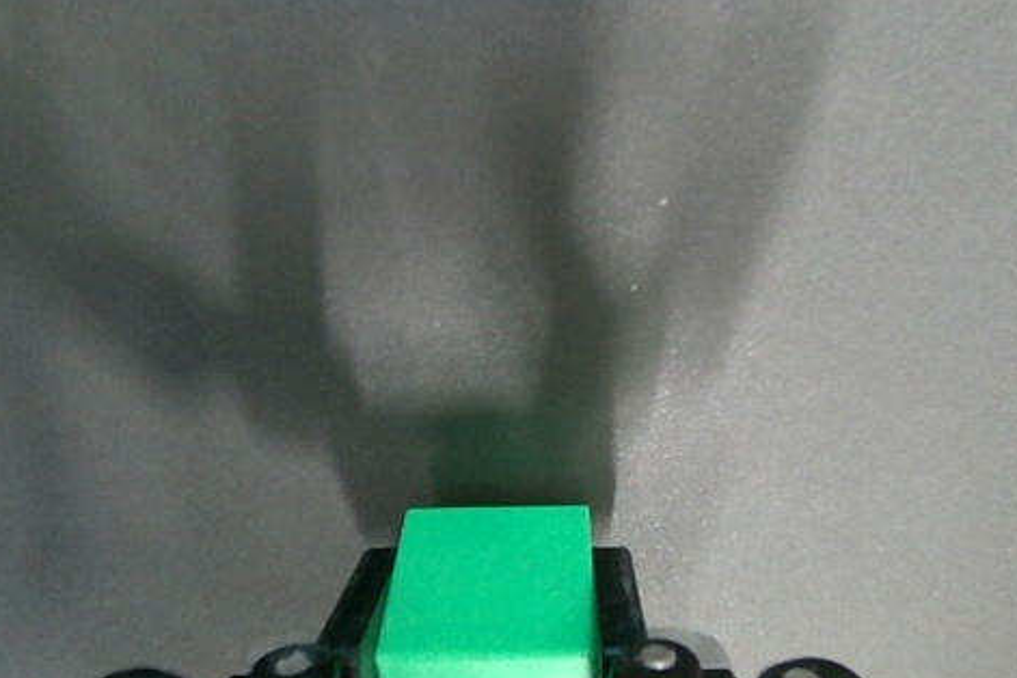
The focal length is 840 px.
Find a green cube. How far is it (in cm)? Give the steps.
Pixel: (489, 631)
Endpoints: (376, 653), (596, 648)
Span in pixels = √((596 - 376)² + (653 - 648)²) = 220 px
Actual span ≈ 3.3 cm
Depth = focal length · actual span / span in pixels = 840 · 3.3 / 220 = 12.6 cm
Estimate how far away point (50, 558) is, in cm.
16.9
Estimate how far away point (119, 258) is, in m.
0.137
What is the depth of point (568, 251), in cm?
13.7
